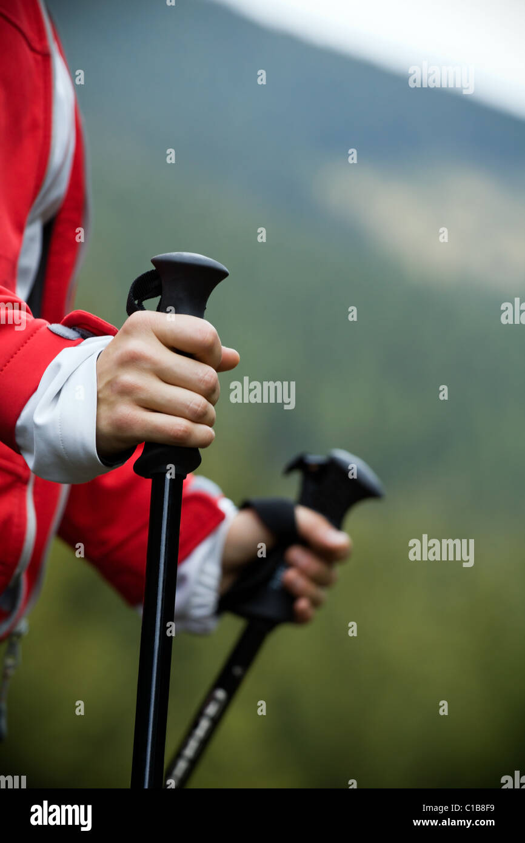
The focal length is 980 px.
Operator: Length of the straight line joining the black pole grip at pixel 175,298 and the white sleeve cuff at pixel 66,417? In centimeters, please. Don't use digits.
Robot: Nine centimetres
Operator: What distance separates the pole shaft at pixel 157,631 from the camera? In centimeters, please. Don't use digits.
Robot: Fifty-seven centimetres
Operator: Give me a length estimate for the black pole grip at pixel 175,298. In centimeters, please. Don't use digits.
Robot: Thirteen centimetres
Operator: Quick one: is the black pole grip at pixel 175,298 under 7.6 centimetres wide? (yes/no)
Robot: Yes
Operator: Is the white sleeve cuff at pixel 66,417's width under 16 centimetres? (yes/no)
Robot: Yes
